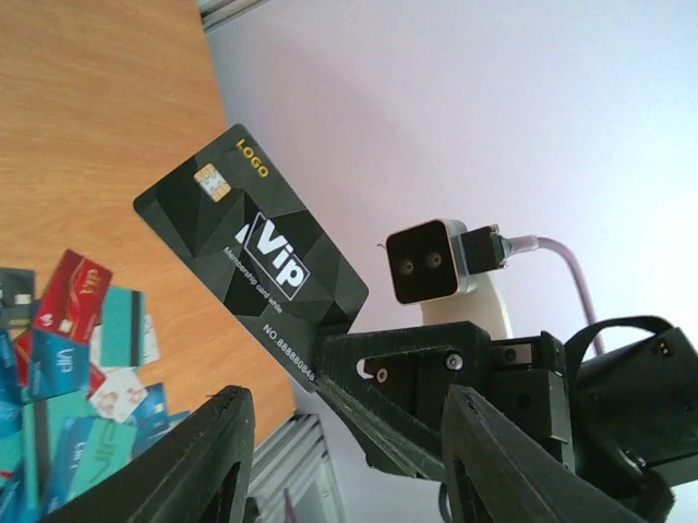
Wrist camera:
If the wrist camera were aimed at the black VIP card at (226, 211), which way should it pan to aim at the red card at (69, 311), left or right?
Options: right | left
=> left
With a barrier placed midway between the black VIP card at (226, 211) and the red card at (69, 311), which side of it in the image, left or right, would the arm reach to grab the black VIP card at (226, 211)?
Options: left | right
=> right
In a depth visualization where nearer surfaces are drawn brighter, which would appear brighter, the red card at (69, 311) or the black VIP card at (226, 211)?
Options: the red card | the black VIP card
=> the black VIP card
